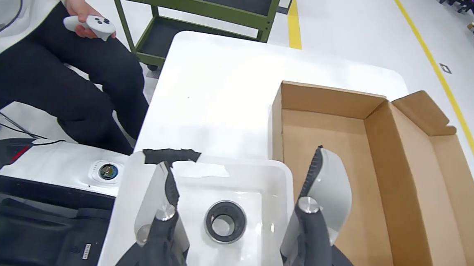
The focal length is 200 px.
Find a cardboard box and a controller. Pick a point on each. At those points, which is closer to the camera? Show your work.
Cardboard box: pixel (415, 230), depth ≈ 28.0 cm
Controller: pixel (100, 25), depth ≈ 46.4 cm
Compare the depths: 28.0 < 46.4
Answer: cardboard box
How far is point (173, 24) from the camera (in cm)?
109.2
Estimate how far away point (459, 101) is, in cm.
140.8
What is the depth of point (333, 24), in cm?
154.3
